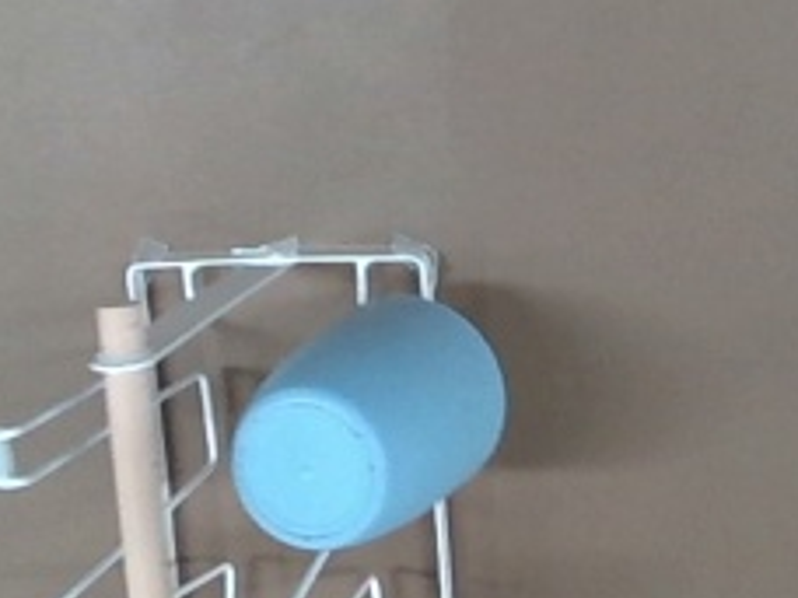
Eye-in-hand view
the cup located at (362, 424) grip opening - 3 inches
